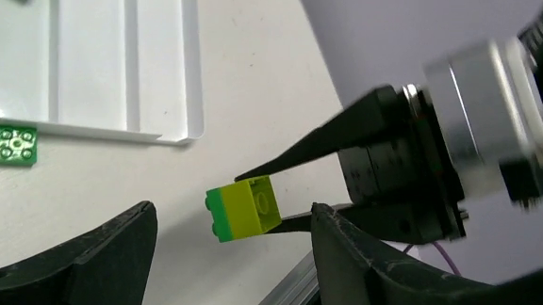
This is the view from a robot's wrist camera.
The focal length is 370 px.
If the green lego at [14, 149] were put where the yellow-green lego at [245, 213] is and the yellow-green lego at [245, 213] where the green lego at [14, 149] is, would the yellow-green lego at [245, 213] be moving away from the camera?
yes
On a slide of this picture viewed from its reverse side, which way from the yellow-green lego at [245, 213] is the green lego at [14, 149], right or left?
right
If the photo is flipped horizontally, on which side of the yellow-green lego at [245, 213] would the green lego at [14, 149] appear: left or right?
right
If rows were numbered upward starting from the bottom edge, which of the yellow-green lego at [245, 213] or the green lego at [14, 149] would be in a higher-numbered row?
the green lego
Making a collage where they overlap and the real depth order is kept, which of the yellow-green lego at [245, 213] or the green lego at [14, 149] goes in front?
the yellow-green lego
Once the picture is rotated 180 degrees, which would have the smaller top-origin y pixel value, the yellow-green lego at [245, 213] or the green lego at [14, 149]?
the yellow-green lego
